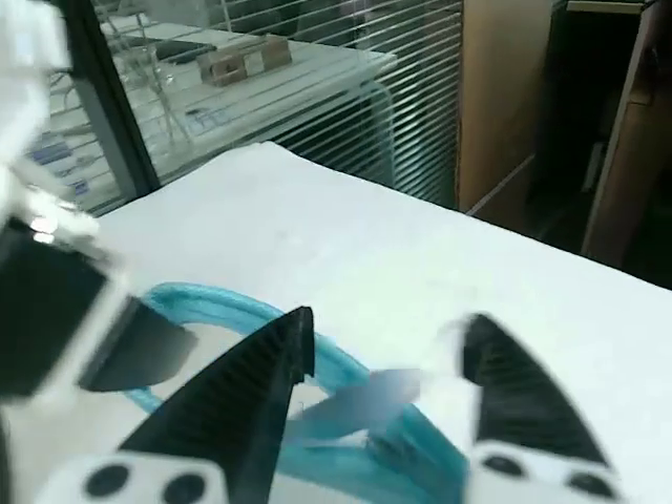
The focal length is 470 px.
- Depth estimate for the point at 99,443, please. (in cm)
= 33.3
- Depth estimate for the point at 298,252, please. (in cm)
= 50.0
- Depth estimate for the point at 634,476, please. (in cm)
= 29.3
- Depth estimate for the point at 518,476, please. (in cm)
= 7.9
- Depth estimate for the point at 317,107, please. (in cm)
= 89.3
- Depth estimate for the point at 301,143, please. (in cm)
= 88.8
